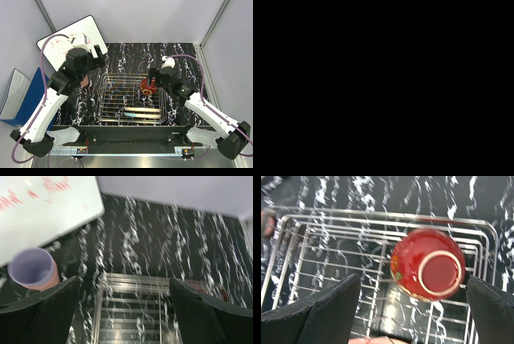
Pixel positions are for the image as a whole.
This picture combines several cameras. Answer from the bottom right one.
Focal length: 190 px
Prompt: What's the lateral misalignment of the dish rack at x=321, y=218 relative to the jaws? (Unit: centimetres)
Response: Close to 21.6cm left.

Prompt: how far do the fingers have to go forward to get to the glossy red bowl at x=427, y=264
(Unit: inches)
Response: Approximately 2.6in.

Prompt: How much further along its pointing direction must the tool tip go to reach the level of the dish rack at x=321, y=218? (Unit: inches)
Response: Approximately 10.8in.

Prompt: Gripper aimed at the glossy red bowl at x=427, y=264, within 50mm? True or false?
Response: False

